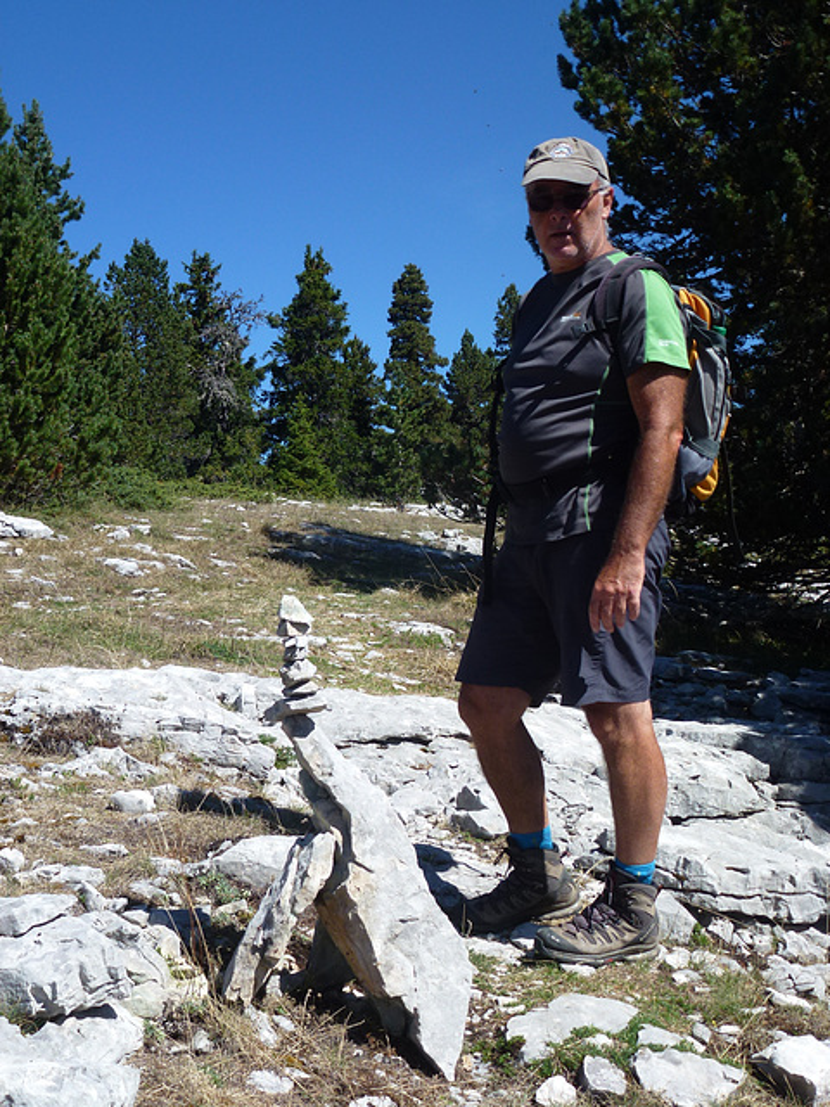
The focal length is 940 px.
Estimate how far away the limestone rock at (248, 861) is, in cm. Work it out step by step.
Opposite edges: (212, 863), (285, 863)
True size ≈ 22.7 cm
Size in pixels = 285 − 212 = 73 px
Depth = focal length × true size / size in pixels = 940 × 22.7 / 73 = 292.3 cm
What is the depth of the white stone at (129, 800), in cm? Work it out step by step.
Opposite edges: (109, 802), (154, 802)
True size ≈ 17.0 cm
Size in pixels = 154 − 109 = 45 px
Depth = focal length × true size / size in pixels = 940 × 17.0 / 45 = 355.1 cm
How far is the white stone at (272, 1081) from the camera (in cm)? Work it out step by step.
Opposite edges: (248, 1076), (292, 1089)
True size ≈ 10.2 cm
Size in pixels = √((292 − 248)² + (1089 − 1076)²) = 46 px
Depth = focal length × true size / size in pixels = 940 × 10.2 / 46 = 208.4 cm
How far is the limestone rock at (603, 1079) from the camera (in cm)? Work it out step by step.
Opposite edges: (579, 1077), (625, 1077)
True size ≈ 10.2 cm
Size in pixels = 625 − 579 = 46 px
Depth = focal length × true size / size in pixels = 940 × 10.2 / 46 = 208.4 cm
